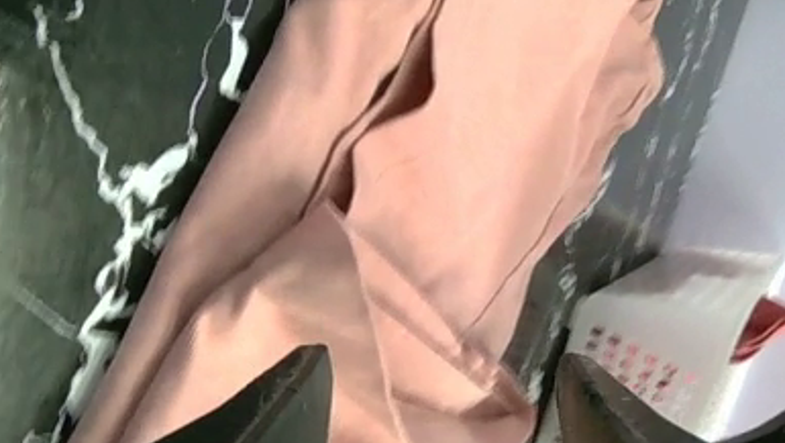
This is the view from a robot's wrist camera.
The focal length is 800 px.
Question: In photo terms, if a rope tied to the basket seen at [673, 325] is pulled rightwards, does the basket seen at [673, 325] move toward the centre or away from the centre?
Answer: Away from the centre.

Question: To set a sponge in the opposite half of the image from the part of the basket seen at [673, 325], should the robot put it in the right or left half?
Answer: Left.

